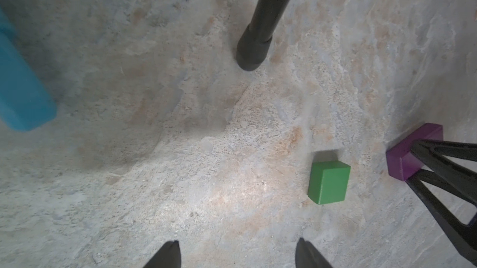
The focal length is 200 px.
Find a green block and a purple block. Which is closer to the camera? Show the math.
Green block: at (331, 172), depth ~ 16.1 cm
Purple block: at (403, 164), depth ~ 18.9 cm
Comparison: 16.1 < 18.9
Answer: green block
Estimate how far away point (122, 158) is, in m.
0.12
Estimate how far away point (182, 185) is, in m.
0.14
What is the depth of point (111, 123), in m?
0.12
